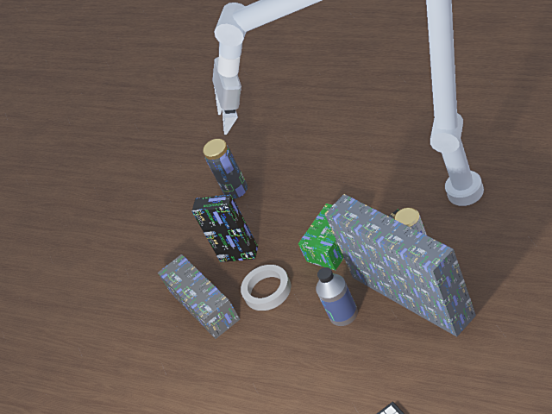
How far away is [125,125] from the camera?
307.7cm

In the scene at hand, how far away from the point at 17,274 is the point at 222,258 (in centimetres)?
54.6

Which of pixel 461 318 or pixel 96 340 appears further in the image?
pixel 96 340

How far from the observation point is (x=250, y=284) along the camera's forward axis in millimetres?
2537

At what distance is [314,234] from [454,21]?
75.9 centimetres

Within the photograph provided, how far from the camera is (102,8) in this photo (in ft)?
11.458

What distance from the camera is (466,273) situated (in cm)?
238.5

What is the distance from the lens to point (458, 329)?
89.81 inches

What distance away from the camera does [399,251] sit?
7.222 feet

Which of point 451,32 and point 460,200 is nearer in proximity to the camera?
point 451,32

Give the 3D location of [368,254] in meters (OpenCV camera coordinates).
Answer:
(0.183, 0.094, 2.316)

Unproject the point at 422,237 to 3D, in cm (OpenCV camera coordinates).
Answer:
(27.5, 5.8, 220.6)

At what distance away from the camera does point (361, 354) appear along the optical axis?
2.334 meters

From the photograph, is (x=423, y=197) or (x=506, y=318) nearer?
(x=506, y=318)

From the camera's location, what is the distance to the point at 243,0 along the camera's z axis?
3.282 meters

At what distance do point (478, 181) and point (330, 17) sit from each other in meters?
0.805

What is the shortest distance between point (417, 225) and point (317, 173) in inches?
16.88
